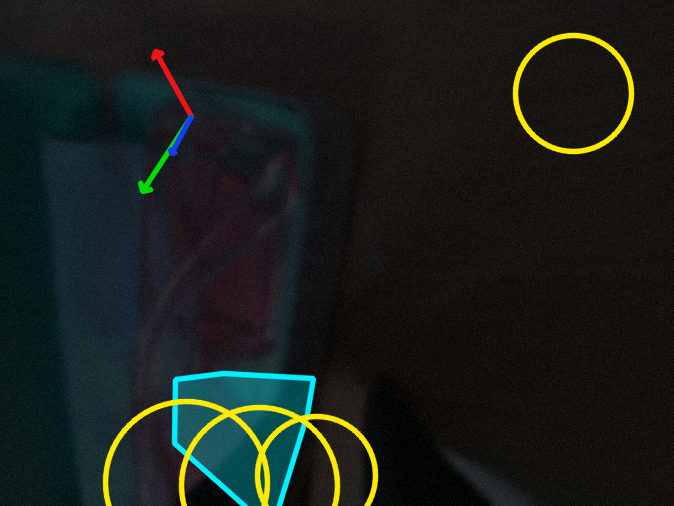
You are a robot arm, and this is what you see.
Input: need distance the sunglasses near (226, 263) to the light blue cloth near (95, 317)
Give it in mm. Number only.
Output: 46
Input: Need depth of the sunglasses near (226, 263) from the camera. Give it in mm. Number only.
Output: 91
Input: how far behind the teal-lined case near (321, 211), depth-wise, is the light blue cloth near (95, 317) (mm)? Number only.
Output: 29
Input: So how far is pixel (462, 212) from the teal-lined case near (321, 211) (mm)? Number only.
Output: 26
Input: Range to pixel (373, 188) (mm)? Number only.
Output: 85
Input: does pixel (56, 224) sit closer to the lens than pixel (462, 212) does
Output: No
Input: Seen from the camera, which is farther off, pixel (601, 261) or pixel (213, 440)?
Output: pixel (213, 440)
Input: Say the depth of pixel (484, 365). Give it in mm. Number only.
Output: 79
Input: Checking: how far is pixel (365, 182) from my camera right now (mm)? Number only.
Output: 86
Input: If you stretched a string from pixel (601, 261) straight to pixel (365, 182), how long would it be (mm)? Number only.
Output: 45
